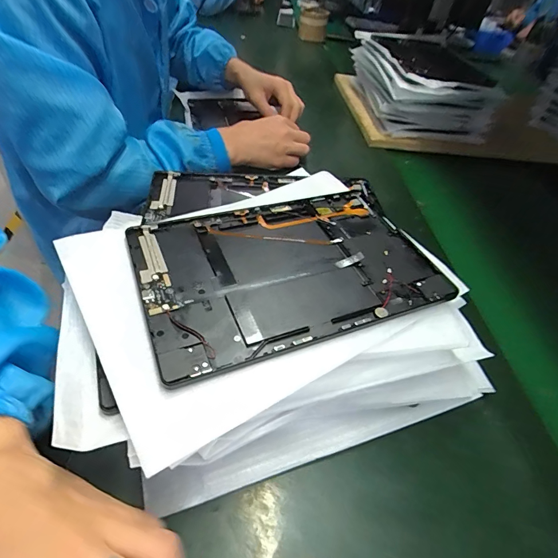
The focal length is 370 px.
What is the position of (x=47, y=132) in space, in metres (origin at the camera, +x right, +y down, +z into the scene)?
(-0.236, -0.149, 0.381)

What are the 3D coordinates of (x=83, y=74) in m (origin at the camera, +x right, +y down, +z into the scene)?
(-0.200, -0.209, 0.381)

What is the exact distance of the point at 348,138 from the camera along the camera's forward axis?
0.667 metres

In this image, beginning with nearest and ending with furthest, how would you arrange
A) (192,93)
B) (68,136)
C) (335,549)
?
(335,549) < (68,136) < (192,93)

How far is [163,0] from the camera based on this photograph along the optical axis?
0.479 m

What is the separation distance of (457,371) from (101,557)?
0.264 metres

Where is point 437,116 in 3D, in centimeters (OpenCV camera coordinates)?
(24.3, -24.9, 57.0)

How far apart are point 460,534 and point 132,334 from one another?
0.264 m

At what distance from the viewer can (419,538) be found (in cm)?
25.9

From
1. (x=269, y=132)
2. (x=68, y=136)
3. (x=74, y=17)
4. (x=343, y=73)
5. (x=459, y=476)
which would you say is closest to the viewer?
(x=459, y=476)

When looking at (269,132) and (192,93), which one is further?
(192,93)

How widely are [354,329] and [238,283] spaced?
0.095m

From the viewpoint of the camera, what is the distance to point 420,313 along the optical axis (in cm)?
28.3

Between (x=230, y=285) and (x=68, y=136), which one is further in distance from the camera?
(x=68, y=136)

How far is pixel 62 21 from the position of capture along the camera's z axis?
344 mm

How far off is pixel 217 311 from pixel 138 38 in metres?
0.373

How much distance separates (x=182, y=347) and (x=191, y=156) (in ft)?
1.011

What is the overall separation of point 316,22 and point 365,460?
2.869ft

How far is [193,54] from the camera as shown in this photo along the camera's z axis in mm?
638

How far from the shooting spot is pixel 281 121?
0.526m

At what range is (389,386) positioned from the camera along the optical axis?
27.7 cm

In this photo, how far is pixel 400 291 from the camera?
0.296m

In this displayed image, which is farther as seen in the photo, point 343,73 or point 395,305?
point 343,73
